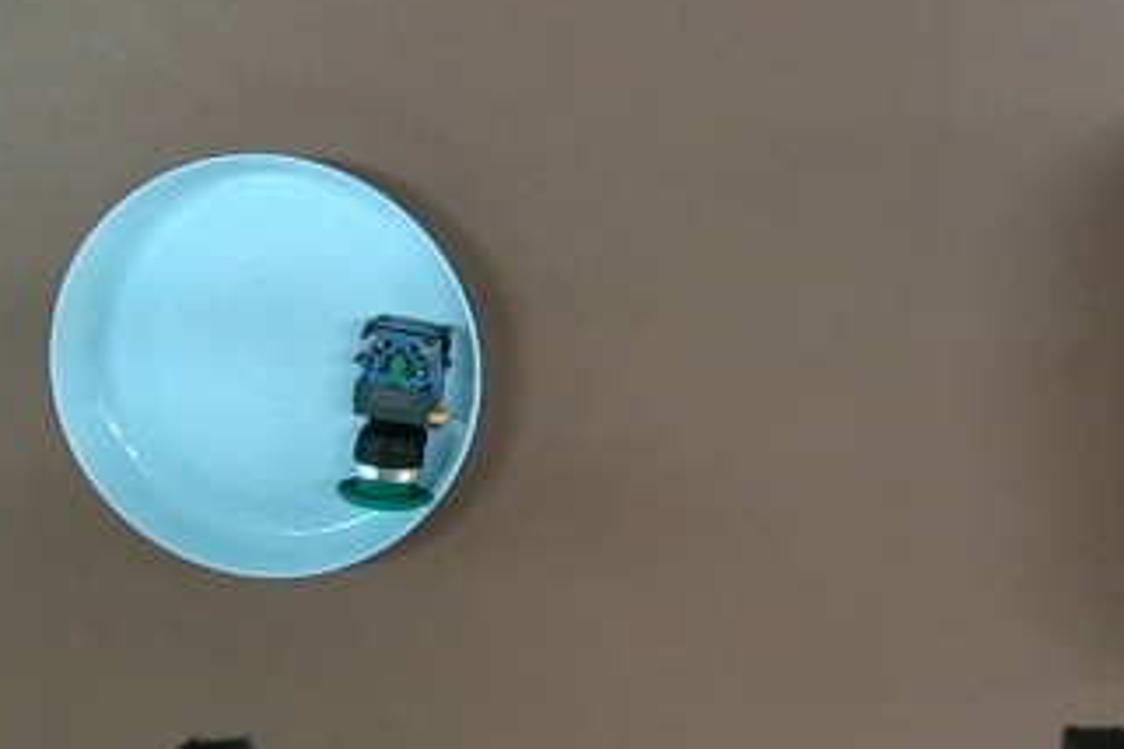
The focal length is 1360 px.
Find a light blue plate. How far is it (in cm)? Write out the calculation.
Position in the image: (218, 299)
Edge pixels: (50, 365), (477, 365)
Apparent size = 477 - 50 = 427 px
Real size ~ 18.4 cm
Depth = focal length * real size / apparent size = 1360 * 18.4 / 427 = 58.6 cm
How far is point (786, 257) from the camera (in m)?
0.584
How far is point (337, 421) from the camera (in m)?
0.592
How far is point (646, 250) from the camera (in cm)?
58.5
